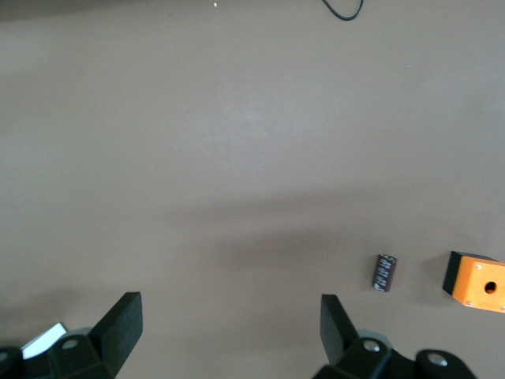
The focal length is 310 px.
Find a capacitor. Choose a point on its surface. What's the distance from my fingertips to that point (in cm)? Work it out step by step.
Where the fingertips would meet: at (234, 301), depth ≈ 16.4 cm
Capacitor: at (387, 262), depth ≈ 54.4 cm
Forward = object depth - fingertip depth = 54.4 - 16.4 = 38.0 cm
Right of the fingertips ≈ 24.8 cm
Down from the fingertips ≈ 6.9 cm
Distance = √(forward² + right² + down²) = √(38.0² + 24.8² + 6.9²) = 45.9 cm
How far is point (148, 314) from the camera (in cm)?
58.8
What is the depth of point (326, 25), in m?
0.523
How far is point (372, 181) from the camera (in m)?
0.550
